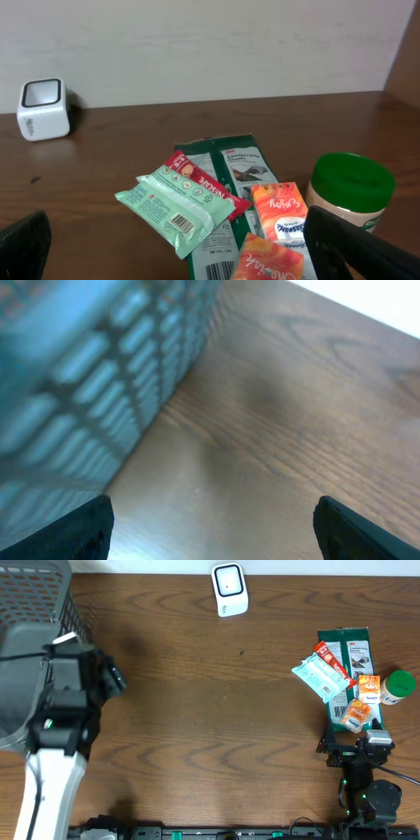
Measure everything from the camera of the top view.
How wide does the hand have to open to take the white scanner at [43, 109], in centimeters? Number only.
9.1
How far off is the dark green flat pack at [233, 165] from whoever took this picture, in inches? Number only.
14.6
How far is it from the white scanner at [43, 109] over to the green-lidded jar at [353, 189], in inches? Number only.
19.1
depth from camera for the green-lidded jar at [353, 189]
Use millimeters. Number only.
235
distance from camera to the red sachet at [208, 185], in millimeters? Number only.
331
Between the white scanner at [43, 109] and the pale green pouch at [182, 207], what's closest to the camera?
pale green pouch
